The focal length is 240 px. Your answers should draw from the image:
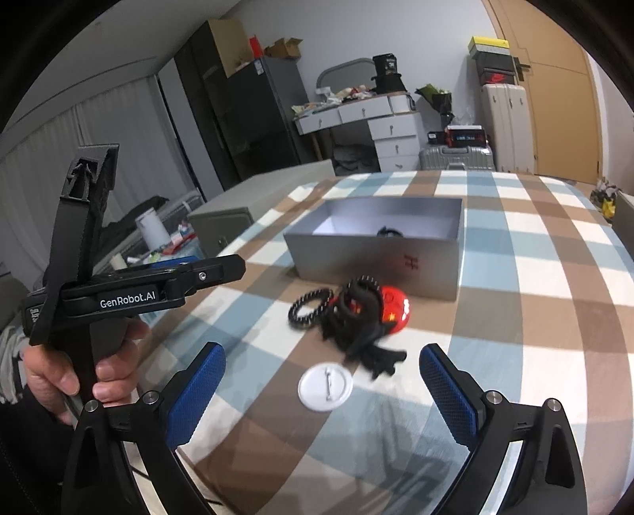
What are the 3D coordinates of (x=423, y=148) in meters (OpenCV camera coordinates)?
(0.623, -0.792, 1.292)

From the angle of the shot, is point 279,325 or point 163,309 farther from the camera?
point 279,325

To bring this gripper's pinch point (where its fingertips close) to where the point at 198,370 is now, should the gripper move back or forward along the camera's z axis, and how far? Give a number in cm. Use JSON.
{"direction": "back", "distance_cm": 4.6}

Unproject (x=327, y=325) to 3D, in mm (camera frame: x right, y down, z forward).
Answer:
(3, 45, 217)

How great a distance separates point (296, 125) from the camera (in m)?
1.81

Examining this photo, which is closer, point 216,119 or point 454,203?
point 454,203

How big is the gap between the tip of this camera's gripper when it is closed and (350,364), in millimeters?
66

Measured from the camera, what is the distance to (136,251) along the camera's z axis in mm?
1153

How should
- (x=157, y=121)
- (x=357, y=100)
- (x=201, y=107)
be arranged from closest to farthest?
(x=357, y=100)
(x=201, y=107)
(x=157, y=121)

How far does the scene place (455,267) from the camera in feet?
0.58

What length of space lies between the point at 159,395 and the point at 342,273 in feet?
0.68

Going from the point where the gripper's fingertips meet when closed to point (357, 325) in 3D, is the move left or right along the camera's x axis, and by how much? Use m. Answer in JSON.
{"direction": "right", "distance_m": 0.023}

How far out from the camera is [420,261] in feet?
0.63

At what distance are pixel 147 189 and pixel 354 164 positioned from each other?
2721 millimetres

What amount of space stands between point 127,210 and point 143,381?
10.961ft

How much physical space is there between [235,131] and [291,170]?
1.91 metres

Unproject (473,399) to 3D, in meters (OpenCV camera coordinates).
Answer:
(0.051, 0.042, 0.064)

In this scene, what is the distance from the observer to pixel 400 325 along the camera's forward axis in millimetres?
193

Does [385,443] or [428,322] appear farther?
[428,322]

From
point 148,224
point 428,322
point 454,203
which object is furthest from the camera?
point 148,224

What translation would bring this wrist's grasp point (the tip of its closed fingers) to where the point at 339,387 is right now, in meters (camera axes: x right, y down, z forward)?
(0.010, 0.046, 0.038)

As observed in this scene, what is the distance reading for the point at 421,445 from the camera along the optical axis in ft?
0.38

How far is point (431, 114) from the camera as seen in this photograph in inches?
59.32

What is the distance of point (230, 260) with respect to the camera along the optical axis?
16.1 centimetres

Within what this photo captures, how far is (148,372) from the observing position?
229mm

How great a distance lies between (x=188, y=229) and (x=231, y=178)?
5.756ft

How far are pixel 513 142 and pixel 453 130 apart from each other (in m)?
0.45
